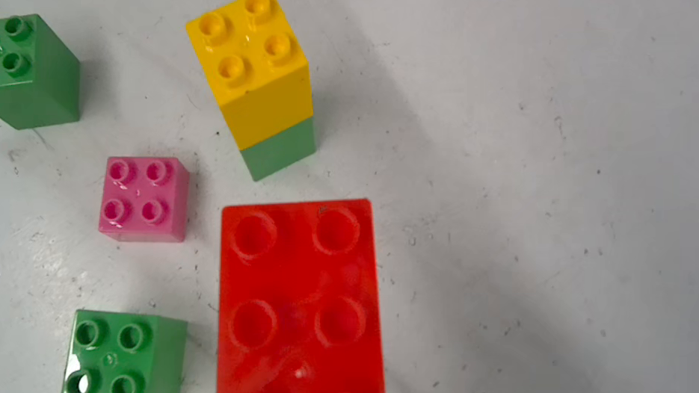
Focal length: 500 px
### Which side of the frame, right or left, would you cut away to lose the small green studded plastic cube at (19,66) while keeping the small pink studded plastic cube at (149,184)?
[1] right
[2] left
[2]

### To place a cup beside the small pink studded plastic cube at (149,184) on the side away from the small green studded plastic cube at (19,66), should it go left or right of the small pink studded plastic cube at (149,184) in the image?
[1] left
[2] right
[2]

